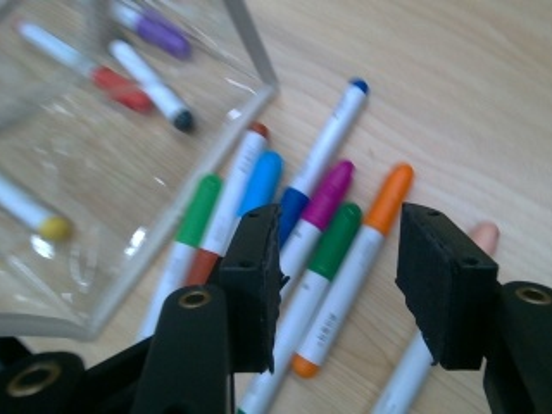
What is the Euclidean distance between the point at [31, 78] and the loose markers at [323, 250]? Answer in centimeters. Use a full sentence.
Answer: The point at [31, 78] and the loose markers at [323, 250] sit about 26.1 cm from each other.
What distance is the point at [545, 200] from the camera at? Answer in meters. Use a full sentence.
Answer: The point at [545, 200] sits 0.215 m from the camera.
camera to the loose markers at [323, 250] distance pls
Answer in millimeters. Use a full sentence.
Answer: The loose markers at [323, 250] has a depth from the camera of 213 mm.
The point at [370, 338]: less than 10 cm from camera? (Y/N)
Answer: N
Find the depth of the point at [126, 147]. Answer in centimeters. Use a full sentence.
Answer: Looking through the camera, the point at [126, 147] is about 26.9 cm away.
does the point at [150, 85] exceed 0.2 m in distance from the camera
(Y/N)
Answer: Y
